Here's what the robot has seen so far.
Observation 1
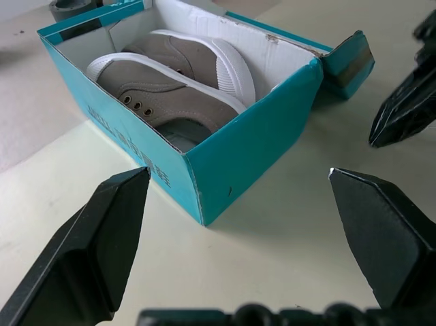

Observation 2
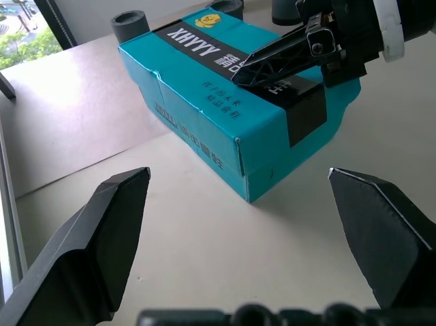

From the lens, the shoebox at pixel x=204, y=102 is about 21 cm away.
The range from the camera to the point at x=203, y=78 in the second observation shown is 24 cm.
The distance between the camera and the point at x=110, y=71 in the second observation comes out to 47 cm.
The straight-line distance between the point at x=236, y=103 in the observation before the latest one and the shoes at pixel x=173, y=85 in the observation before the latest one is 6 cm.
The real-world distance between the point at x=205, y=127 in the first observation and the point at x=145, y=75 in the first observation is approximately 8 cm.
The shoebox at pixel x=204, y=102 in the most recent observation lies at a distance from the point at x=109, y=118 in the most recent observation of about 21 cm.
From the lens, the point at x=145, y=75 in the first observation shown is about 23 cm away.
